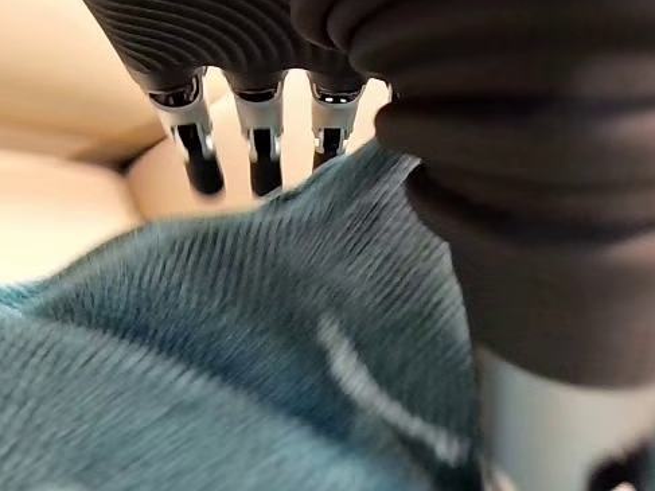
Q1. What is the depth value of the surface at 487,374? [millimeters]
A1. 78 millimeters, roughly.

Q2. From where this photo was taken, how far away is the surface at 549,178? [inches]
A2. Maybe 2.1 inches.

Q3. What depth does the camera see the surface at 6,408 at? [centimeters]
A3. Estimated at 8.8 centimeters.

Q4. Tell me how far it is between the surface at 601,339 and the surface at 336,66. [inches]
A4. Around 3.2 inches, point to point.

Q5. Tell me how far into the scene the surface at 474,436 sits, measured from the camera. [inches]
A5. Somewhere near 3.5 inches.

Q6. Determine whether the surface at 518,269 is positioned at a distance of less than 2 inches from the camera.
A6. nope

